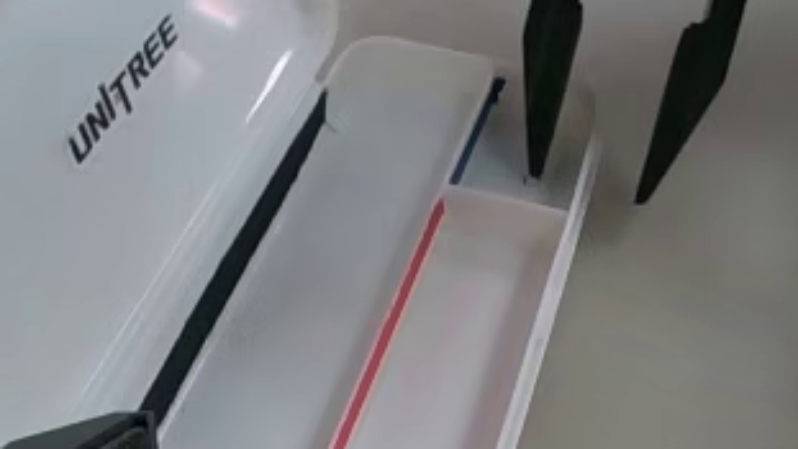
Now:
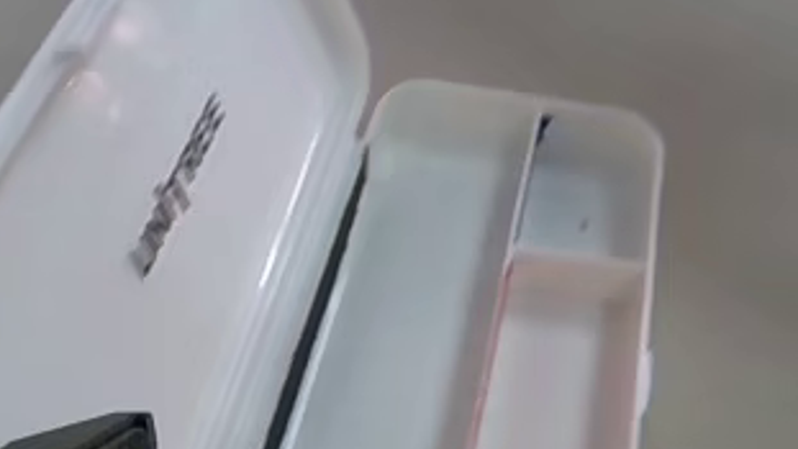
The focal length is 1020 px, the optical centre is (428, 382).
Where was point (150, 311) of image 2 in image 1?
[84, 197]
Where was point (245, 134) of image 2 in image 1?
[200, 60]
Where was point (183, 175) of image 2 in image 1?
[129, 81]
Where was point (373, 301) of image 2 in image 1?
[306, 225]
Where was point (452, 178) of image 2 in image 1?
[394, 124]
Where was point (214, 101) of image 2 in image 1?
[168, 22]
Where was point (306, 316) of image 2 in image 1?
[240, 230]
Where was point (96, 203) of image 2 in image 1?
[41, 87]
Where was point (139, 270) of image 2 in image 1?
[74, 156]
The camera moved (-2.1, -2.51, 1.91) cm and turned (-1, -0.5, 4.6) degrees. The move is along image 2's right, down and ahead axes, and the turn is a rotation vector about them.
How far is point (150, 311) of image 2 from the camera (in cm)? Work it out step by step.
In image 1: (84, 197)
Lens distortion: small
Corrected for the turn = (84, 197) rotated by (1, 0.5, -4.6) degrees = (78, 207)
Parallax in y = 207 − 311 = -104 px
Pixels from centre = 207 − 382 = -175 px
Depth = (focal length × move down − pixels from centre × move ahead) / parallax = (1020 × (-2.51) − (-175) × 1.91) / (-104) = (-2560.2 − (-334.25)) / (-104) = -2225.95 / (-104) = 21.4 cm
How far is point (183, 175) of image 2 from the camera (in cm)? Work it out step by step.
In image 1: (129, 81)
Lens distortion: small
Corrected for the turn = (129, 81) rotated by (1, 0.5, -4.6) degrees = (113, 87)
Parallax in y = 87 − 175 = -88 px
Pixels from centre = 87 − 382 = -295 px
Depth = (focal length × move down − pixels from centre × move ahead) / parallax = (1020 × (-2.51) − (-295) × 1.91) / (-88) = (-2560.2 − (-563.45)) / (-88) = -1996.75 / (-88) = 22.7 cm
